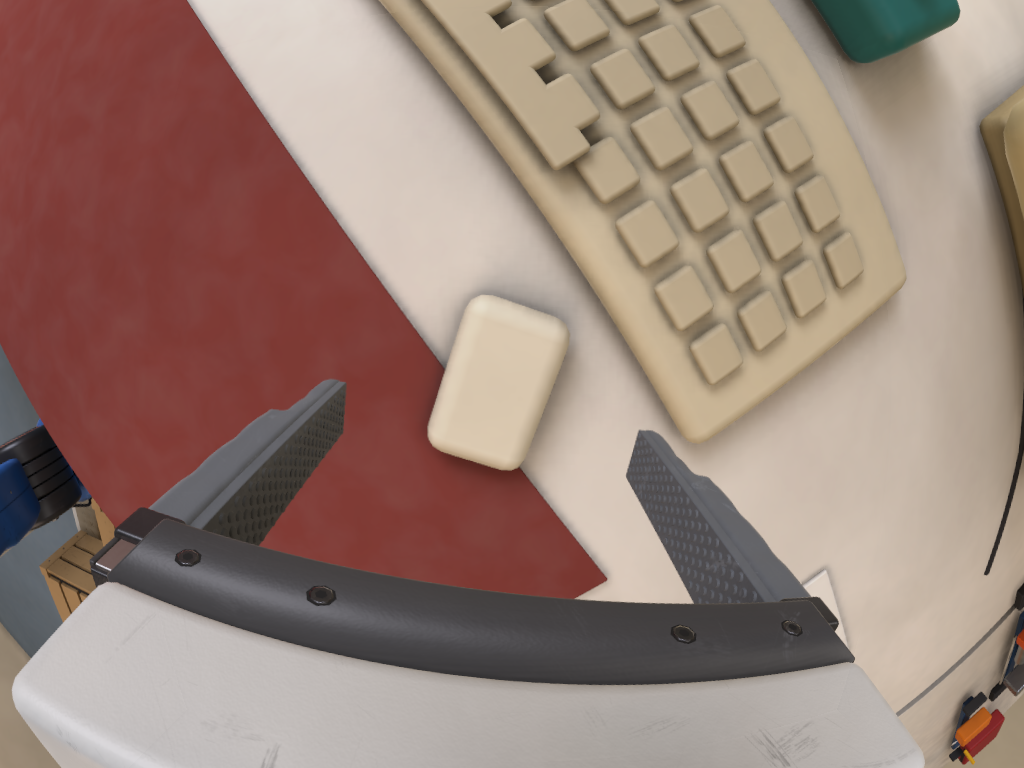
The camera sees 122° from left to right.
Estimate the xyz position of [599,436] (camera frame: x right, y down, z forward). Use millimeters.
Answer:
(63, 38, 341)

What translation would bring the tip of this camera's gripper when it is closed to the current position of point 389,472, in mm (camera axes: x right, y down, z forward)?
(-80, 44, 133)

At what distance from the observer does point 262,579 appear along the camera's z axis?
6.4 centimetres

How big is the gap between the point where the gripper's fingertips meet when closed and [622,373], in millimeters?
152

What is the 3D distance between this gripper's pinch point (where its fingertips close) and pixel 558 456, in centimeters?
14.7

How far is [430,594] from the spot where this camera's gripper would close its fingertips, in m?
0.137

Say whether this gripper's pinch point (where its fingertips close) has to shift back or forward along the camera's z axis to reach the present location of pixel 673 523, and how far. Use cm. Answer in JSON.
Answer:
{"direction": "back", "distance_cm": 5.2}

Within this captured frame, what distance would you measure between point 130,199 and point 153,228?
0.037 m

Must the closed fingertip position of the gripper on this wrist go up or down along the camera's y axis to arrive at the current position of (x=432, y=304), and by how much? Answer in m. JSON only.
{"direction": "up", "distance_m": 0.073}

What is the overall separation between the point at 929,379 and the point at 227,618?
1.730ft

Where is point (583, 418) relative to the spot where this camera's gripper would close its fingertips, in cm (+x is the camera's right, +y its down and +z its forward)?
(6.0, 0.3, 13.0)

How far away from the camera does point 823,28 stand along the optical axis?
0.254 metres

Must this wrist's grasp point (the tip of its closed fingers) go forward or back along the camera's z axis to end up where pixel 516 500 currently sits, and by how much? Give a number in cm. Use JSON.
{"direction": "forward", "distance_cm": 14.2}

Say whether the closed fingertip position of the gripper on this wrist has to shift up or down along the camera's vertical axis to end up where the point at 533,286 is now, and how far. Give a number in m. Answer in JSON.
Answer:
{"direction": "up", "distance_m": 0.085}

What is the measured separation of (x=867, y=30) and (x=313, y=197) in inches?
16.45

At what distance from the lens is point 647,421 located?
33.9cm

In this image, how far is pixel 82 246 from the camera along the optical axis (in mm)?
279

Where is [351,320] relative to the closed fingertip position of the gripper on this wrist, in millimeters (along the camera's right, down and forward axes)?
(-98, -63, 101)

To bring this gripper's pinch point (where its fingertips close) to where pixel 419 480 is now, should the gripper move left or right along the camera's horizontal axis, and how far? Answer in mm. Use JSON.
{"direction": "left", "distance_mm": 58}

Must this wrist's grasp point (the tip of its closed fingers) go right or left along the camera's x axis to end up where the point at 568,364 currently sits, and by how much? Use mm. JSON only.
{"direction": "right", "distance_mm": 48}
